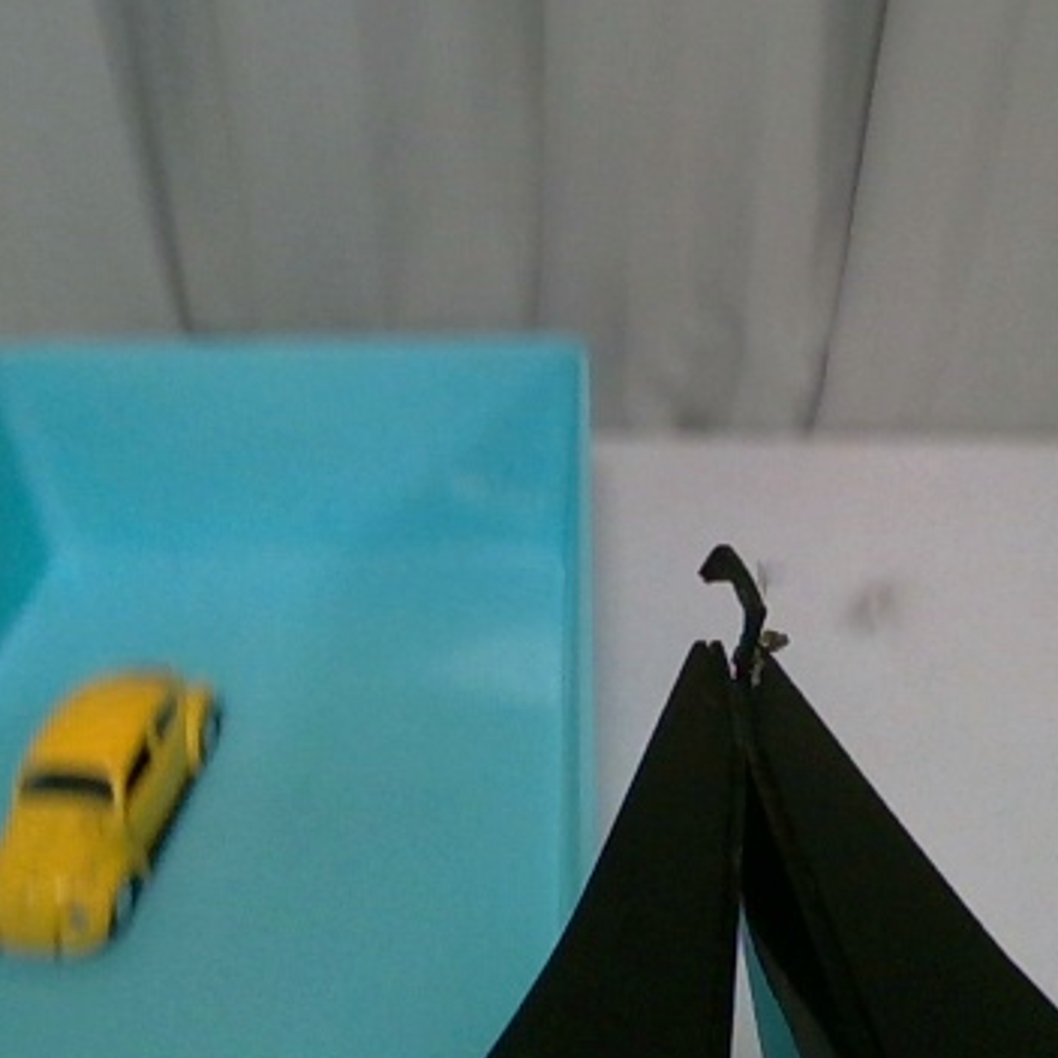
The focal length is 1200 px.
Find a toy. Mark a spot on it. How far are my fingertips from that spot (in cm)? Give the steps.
Where the fingertips would meet: pixel (702, 649), depth ≈ 10.2 cm
Toy: pixel (112, 761), depth ≈ 36.9 cm
Ahead = object depth − fingertip depth = 36.9 − 10.2 = 26.7 cm
Right of the fingertips ≈ -15.9 cm
Down from the fingertips ≈ 9.2 cm
Distance = √(ahead² + right² + down²) = √(26.7² + (-15.9)² + 9.2²) = 32.4 cm
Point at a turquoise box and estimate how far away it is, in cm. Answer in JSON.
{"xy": [293, 936], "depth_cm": 36.4}
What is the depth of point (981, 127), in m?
0.495
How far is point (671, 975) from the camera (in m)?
0.064
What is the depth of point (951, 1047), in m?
0.060
